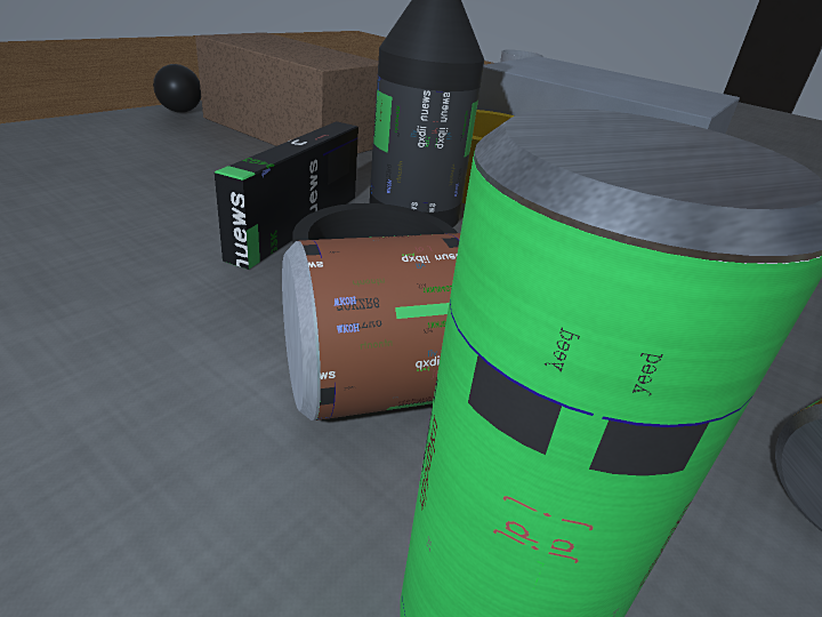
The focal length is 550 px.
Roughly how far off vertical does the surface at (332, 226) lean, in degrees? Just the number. 0
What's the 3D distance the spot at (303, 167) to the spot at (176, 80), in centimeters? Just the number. 27.0
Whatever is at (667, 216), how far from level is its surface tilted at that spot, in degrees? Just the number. 45
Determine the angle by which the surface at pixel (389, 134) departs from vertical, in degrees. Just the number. 0
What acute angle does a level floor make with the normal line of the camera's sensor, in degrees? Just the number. 33
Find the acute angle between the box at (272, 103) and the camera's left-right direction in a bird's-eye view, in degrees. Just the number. 38
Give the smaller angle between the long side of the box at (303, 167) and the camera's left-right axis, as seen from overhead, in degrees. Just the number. 67
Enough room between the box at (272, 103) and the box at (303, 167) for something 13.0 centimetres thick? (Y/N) N
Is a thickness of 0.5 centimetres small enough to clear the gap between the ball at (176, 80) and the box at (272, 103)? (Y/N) Y
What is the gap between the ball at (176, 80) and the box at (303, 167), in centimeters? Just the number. 21.8
